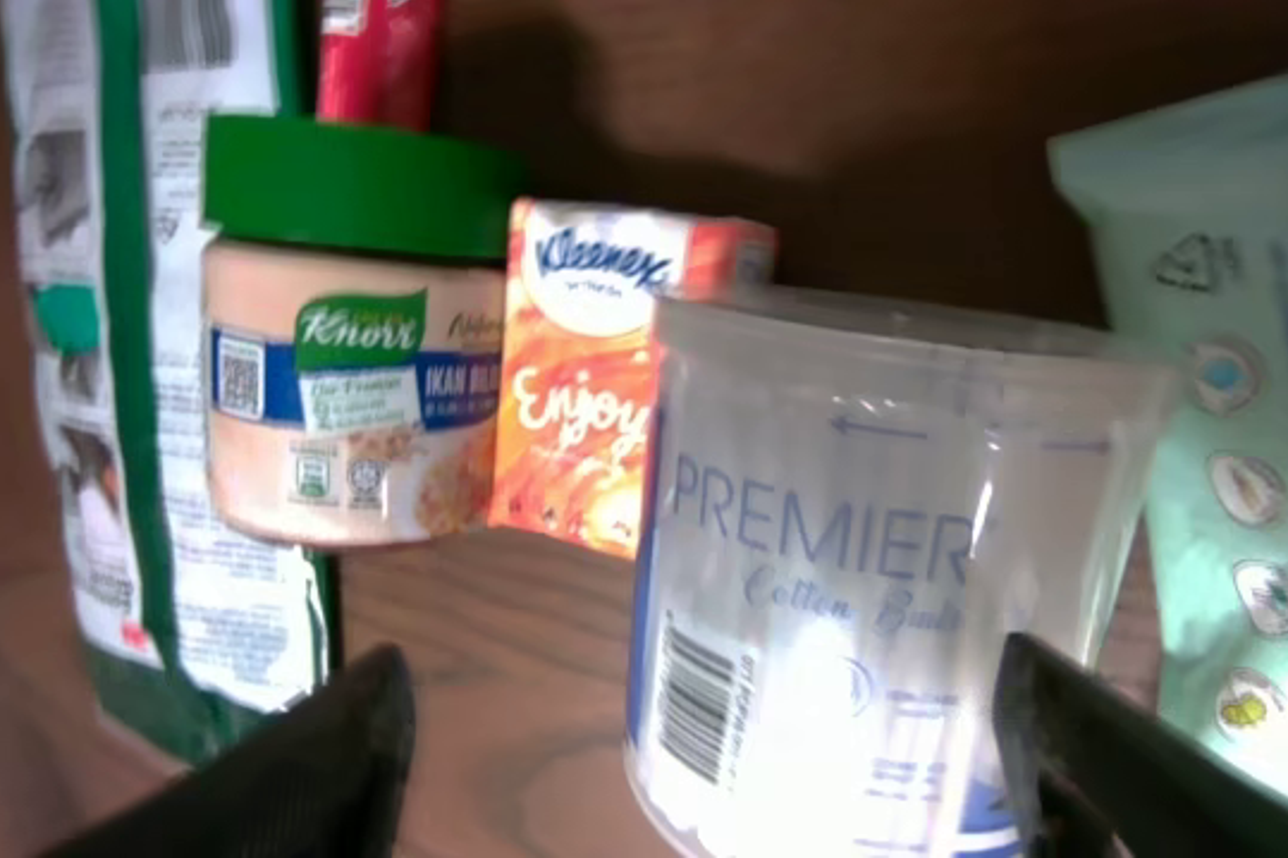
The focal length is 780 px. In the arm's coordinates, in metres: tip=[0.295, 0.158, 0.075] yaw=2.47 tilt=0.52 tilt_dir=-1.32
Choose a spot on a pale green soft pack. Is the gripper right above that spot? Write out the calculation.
Pale green soft pack: at (1184, 180)
Spot straight below the gripper: (714, 682)
Offset right in the image ≈ 0.056 m
Offset up in the image ≈ 0.070 m
Image right, in the arm's axes = (cos(yaw), sin(yaw)) = (cos(2.47), sin(2.47)) = (-0.783, 0.622)
Image up, in the arm's axes = (-sin(yaw), cos(yaw)) = (-0.622, -0.783)
Move = offset right × image right + offset up × image up = 0.056 × (-0.783, 0.622) + 0.070 × (-0.622, -0.783) = (-0.087, -0.020) m
Goal = tip + move = (0.295, 0.158) + (-0.087, -0.020) = (0.208, 0.138) m
Distance to move = √((-0.087)² + (-0.020)²) = 0.089 m
Lined up (within 0.02 m)? 0.089 ≥ 0.02, so no
